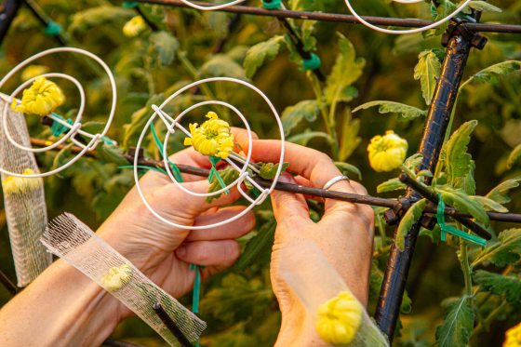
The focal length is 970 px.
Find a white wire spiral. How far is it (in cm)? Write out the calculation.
Position in the image: (246, 161)
Edges: (143, 129), (281, 170)
Apparent span = sqrt((281 - 143)^2 + (170 - 129)^2) = 144 px
Actual span ≈ 10.9 cm
Distance from the camera = focal length * actual span / apparent span = 970 * 10.9 / 144 = 73.4 cm
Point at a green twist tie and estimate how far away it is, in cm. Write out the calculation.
Position in the image: (170, 163)
Edges: (150, 124), (180, 182)
Apparent span = sqrt((180 - 150)^2 + (182 - 124)^2) = 65 px
Actual span ≈ 5.5 cm
Distance from the camera = focal length * actual span / apparent span = 970 * 5.5 / 65 = 82.1 cm
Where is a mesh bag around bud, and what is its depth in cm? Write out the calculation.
Position in the image: (127, 286)
Edges: (49, 224), (198, 338)
Apparent span = sqrt((198 - 49)^2 + (338 - 224)^2) = 188 px
Actual span ≈ 14.8 cm
Distance from the camera = focal length * actual span / apparent span = 970 * 14.8 / 188 = 76.4 cm
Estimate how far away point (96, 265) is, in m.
0.761
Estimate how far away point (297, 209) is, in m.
0.756
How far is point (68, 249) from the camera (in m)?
0.767
